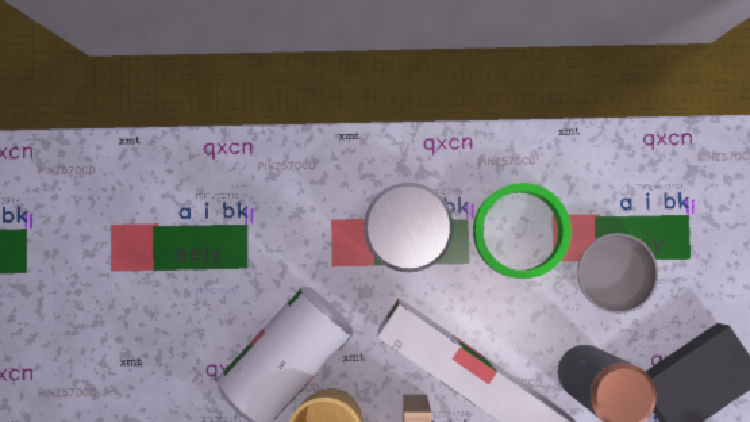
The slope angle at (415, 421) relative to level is 0 deg.
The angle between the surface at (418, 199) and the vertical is 90 deg.
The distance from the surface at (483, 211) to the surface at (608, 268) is 137 mm.
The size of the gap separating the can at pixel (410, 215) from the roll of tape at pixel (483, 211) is 21 mm.
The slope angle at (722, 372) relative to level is 0 deg.
